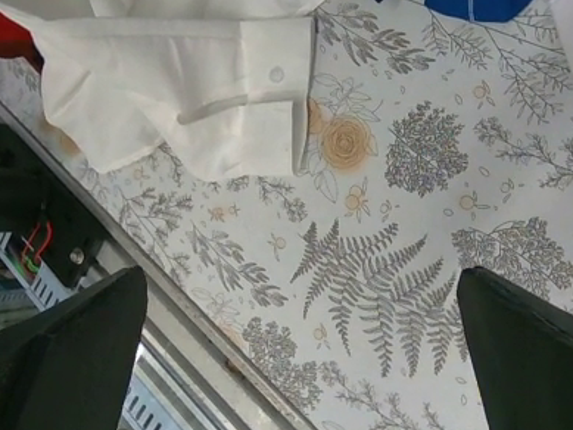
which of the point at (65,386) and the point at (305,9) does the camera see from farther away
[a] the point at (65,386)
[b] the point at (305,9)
[b]
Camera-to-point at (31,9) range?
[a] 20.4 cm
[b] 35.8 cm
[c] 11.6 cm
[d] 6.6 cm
[b]
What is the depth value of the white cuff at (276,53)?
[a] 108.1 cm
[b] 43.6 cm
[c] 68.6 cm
[b]
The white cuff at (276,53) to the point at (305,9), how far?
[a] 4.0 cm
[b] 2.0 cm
[a]
